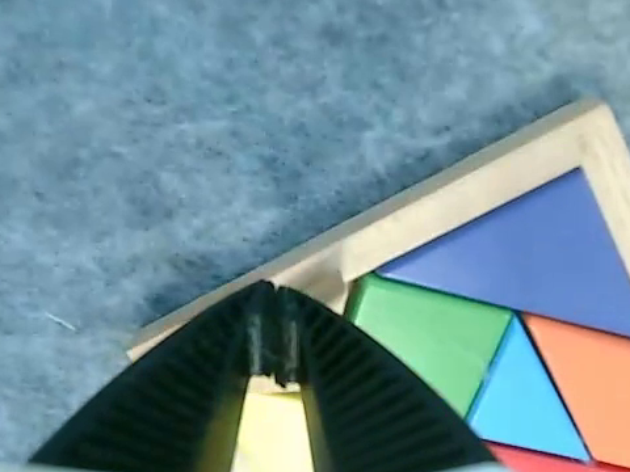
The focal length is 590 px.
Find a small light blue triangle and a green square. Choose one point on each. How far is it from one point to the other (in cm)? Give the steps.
Small light blue triangle: at (517, 411), depth: about 14.4 cm
Green square: at (445, 336), depth: about 13.7 cm
Difference across the image: about 2.8 cm
Depth difference = 14.4 - 13.7 = 0.7 cm
Total distance = sqrt(difference across the image^2 + depth difference^2) = sqrt(2.8^2 + 0.7^2) = 2.9 cm
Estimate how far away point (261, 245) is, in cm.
13.9
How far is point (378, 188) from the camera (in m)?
0.134
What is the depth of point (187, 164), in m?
0.132
